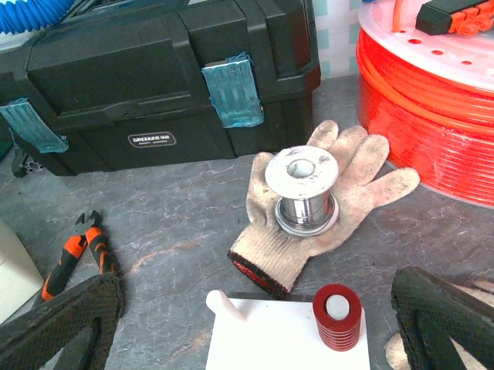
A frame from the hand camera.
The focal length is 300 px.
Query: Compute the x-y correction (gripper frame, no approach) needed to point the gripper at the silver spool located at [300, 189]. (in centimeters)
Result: To center the silver spool located at [300, 189] on the tool axis, the gripper moves 4.3 centimeters right and 4.5 centimeters down.
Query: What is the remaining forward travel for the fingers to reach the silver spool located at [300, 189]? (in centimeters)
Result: Close to 15.2 centimeters.
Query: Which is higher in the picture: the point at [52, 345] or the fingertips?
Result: In the picture, the fingertips appear higher than the point at [52, 345].
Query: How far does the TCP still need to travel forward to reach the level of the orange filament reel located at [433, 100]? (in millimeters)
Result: That'd be 172 millimeters.
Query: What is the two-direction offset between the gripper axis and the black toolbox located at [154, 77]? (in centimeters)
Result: The sideways and vertical offset from the gripper's axis to the black toolbox located at [154, 77] is 9.4 centimeters left and 3.4 centimeters up.
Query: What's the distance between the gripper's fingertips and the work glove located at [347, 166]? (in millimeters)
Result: It's 265 millimeters.
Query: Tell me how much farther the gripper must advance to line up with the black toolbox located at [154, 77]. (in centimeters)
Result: It's 23.6 centimeters.
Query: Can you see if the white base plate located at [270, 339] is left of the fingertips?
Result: no
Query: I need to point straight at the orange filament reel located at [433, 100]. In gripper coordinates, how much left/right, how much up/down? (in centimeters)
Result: It's 14.5 centimeters right and 2.5 centimeters up in the gripper's frame.
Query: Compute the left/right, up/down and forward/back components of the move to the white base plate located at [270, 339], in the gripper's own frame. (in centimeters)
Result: In the end effector's own frame, reaching the white base plate located at [270, 339] takes a move of 1.7 centimeters right, 13.8 centimeters down and 8.1 centimeters forward.
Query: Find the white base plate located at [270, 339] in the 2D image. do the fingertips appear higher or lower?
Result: In the 2D image, the fingertips appear higher than the white base plate located at [270, 339].
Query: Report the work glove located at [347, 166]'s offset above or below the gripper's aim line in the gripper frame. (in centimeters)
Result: The up/down move of the end effector in its own frame that lines it up with the work glove located at [347, 166] is 5.9 centimeters down.
